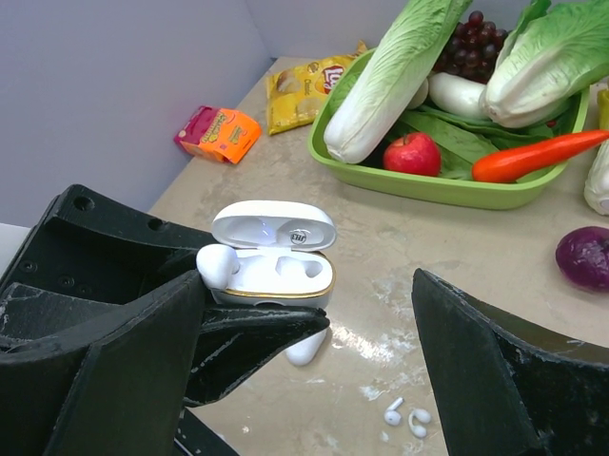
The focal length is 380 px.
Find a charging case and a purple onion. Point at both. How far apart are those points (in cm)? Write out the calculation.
Charging case: at (278, 237), depth ≈ 16.3 cm
Purple onion: at (582, 252), depth ≈ 39.1 cm
Gap across the image ≈ 30.1 cm
Depth gap = 39.1 − 16.3 = 22.8 cm
Straight-line distance = √(gap across the image² + depth gap²) = √(30.1² + 22.8²) = 37.8 cm
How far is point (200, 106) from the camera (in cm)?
81.0
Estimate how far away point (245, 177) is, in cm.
70.2
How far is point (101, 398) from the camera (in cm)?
7.5
